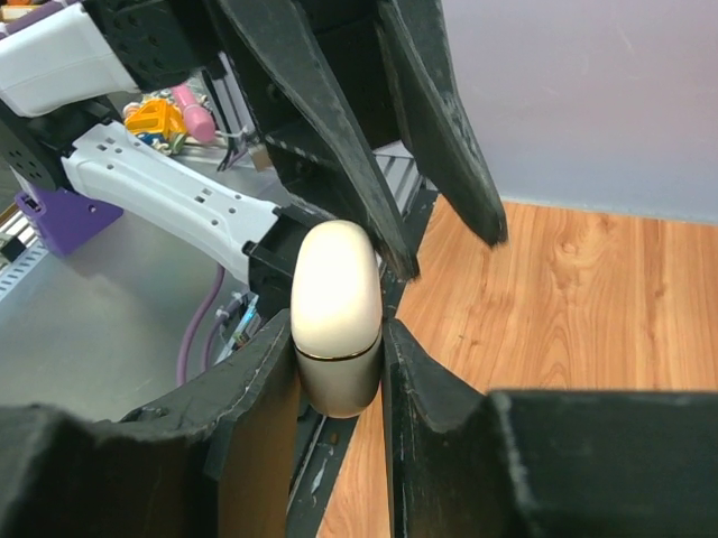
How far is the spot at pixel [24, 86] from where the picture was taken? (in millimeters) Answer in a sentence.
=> The z-distance from the camera to the spot at pixel [24, 86] is 361 mm.
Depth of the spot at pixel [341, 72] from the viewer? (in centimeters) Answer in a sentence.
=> The spot at pixel [341, 72] lies at roughly 17 cm from the camera.
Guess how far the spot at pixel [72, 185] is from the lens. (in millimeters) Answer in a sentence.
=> The depth of the spot at pixel [72, 185] is 439 mm.
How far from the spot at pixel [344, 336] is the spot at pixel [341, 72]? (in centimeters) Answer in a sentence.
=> Measured point to point, the spot at pixel [341, 72] and the spot at pixel [344, 336] are 11 cm apart.
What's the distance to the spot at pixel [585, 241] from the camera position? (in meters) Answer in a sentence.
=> Relative to the camera, the spot at pixel [585, 241] sits at a depth of 0.55 m.
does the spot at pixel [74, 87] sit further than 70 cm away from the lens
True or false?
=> False
